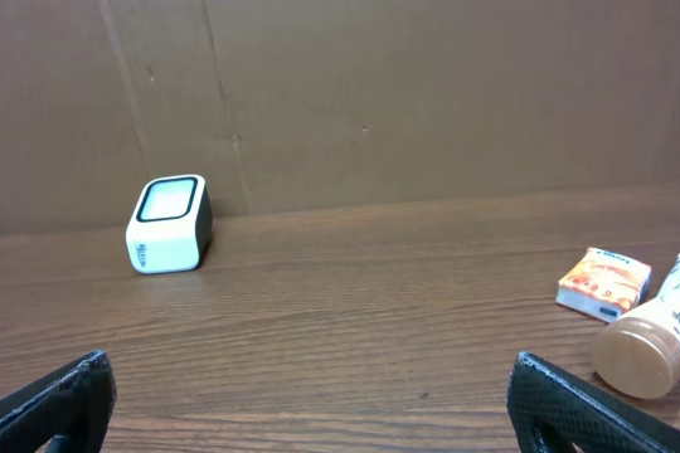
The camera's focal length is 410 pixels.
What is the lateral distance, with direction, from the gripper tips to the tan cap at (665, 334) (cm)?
right 23.2
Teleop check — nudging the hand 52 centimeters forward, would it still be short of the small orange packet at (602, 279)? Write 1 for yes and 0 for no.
0
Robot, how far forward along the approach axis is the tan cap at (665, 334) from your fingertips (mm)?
140
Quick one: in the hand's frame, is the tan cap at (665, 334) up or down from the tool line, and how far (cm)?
down 10.3
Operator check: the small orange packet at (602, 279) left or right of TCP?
right
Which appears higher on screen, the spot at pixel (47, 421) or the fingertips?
the fingertips
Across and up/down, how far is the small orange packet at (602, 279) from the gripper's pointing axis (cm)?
right 25.5, down 11.9
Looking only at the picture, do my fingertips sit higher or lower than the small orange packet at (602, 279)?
lower
